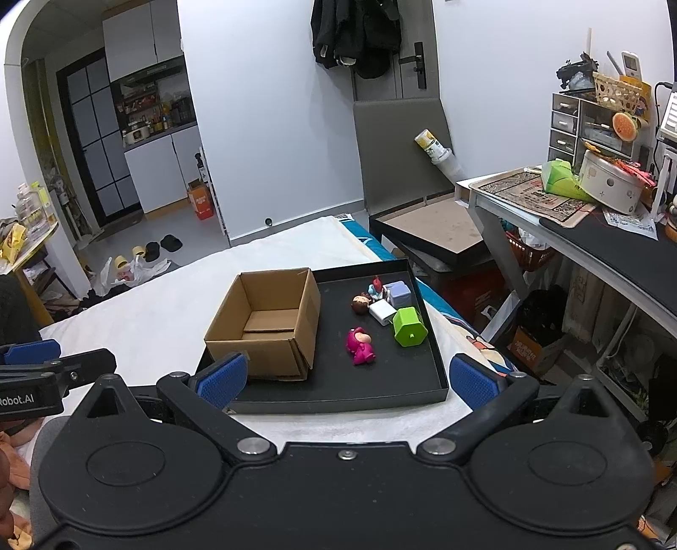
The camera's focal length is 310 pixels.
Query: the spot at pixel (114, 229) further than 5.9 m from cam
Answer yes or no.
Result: No
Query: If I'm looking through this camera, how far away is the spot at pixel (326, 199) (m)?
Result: 2.018 m
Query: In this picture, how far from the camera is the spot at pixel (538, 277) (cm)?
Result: 79.0 cm
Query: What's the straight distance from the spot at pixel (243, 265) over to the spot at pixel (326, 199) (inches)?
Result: 50.4 in
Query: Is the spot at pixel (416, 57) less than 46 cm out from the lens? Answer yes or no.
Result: No
